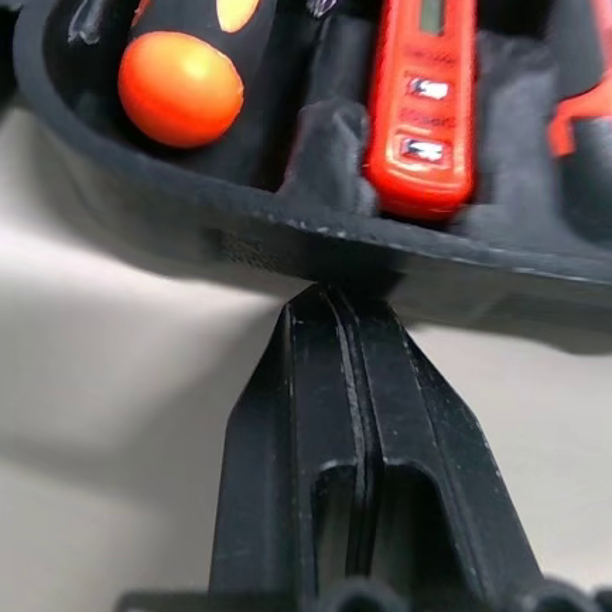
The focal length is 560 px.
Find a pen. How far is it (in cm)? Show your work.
Position in the image: (426, 75)
Endpoints: (373, 78), (475, 78)
Size in pixels = 475 - 373 = 102 px
Actual size ≈ 1.9 cm
Distance from the camera = focal length · actual size / size in pixels = 560 · 1.9 / 102 = 10.4 cm
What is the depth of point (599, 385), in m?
0.101
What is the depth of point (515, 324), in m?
0.103
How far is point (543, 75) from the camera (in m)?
0.106
